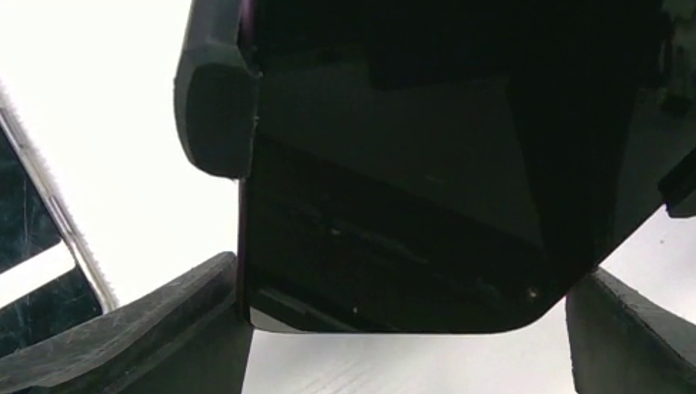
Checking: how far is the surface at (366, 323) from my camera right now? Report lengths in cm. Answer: 12.7 centimeters.
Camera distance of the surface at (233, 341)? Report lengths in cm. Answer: 13.5 centimeters.
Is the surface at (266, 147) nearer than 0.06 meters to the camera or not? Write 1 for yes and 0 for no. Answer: 0
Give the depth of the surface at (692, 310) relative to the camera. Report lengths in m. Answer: 0.321 meters.
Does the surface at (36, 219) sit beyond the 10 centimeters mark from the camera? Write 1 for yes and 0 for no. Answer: 1
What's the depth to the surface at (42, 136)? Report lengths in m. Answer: 0.281 meters.
